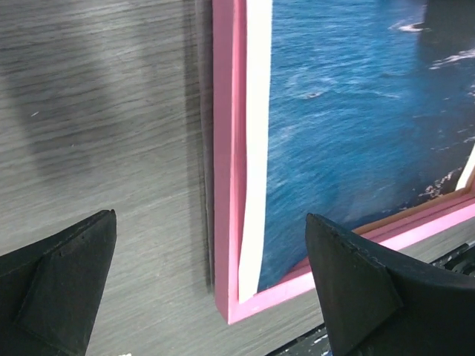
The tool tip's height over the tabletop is 5 cm.
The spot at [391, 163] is 0 cm above the tabletop.
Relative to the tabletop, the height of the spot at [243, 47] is 2 cm.
